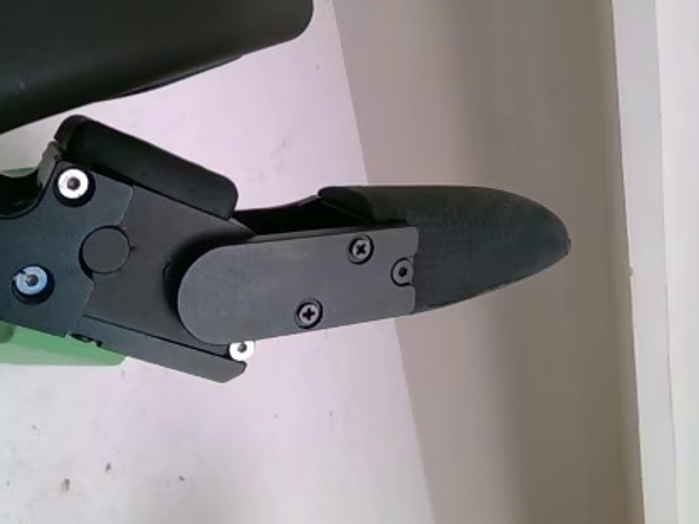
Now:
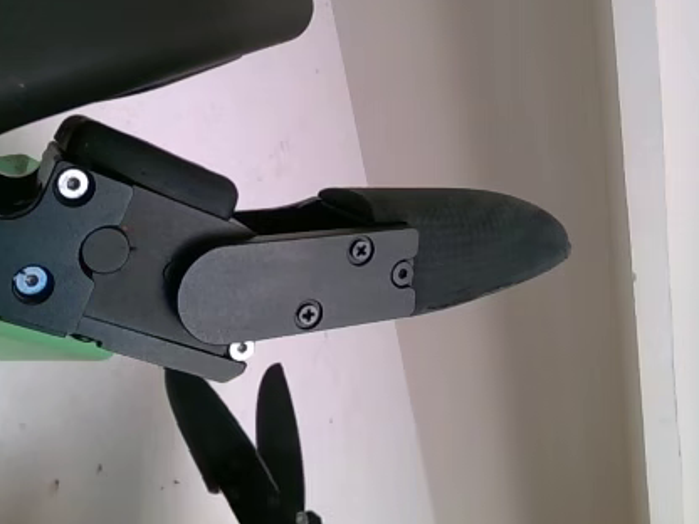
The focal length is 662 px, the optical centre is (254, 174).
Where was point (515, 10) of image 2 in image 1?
[515, 10]
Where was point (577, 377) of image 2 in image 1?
[573, 372]
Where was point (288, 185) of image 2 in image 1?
[288, 184]
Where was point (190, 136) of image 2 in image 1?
[194, 139]
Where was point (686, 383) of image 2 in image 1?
[681, 379]
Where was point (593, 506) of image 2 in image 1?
[589, 499]
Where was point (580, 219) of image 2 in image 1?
[578, 217]
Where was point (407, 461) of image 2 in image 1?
[406, 455]
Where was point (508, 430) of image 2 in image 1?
[505, 425]
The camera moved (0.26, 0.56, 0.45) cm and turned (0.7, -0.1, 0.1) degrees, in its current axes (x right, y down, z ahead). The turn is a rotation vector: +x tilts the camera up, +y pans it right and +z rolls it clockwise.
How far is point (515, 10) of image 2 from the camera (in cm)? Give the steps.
In image 1: (515, 10)
Lens distortion: small
Corrected for the turn = (515, 10) rotated by (-0.7, 0.1, -0.1) degrees = (515, 18)
Disparity in y = 18 - 10 = 8 px, too small to triangulate
Depth by eye ~ 57.4 cm
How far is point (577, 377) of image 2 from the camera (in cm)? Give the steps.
In image 1: (573, 372)
Lens distortion: small
Corrected for the turn = (573, 372) rotated by (-0.7, 0.1, -0.1) degrees = (576, 380)
Disparity in y = 380 - 377 = 3 px, too small to triangulate
Depth by eye ~ 62.3 cm
